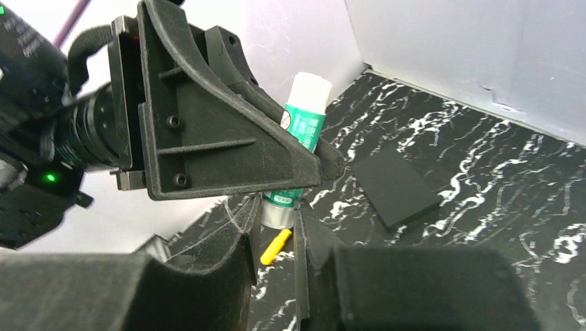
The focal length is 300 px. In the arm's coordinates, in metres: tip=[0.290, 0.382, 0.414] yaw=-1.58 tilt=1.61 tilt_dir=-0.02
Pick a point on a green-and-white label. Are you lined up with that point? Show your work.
Green-and-white label: pixel (302, 122)
Going straight down, the gripper lands at: (277, 203)
Gap right in the picture ~ 0.025 m
Gap up in the picture ~ 0.020 m
Picture right, in the arm's axes = (cos(yaw), sin(yaw)) = (cos(-1.58), sin(-1.58)) = (-0.009, -1.000)
Picture up, in the arm's axes = (-sin(yaw), cos(yaw)) = (1.000, -0.009)
Move = gap right * picture right + gap up * picture up = 0.025 * (-0.009, -1.000) + 0.020 * (1.000, -0.009) = (0.020, -0.025) m
Target = tip + move = (0.290, 0.382) + (0.020, -0.025) = (0.310, 0.357) m
Length of the move = sqrt(0.020**2 + (-0.025)**2) = 0.032 m
Lined up (within 0.02 m)? 0.032 >= 0.02, so no
